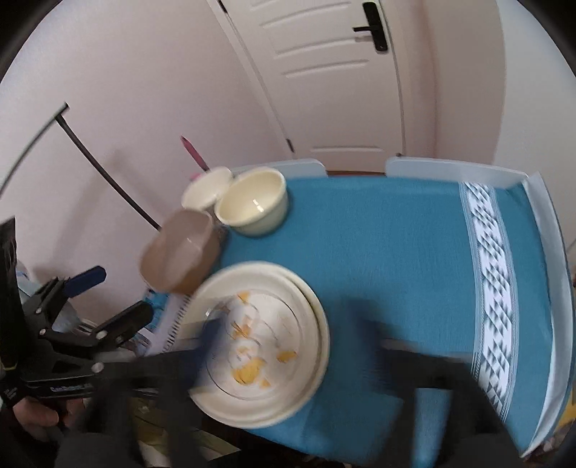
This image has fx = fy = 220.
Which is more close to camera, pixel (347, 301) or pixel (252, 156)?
Pixel (347, 301)
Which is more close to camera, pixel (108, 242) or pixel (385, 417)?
Pixel (385, 417)
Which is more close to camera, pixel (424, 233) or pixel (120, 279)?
Pixel (424, 233)
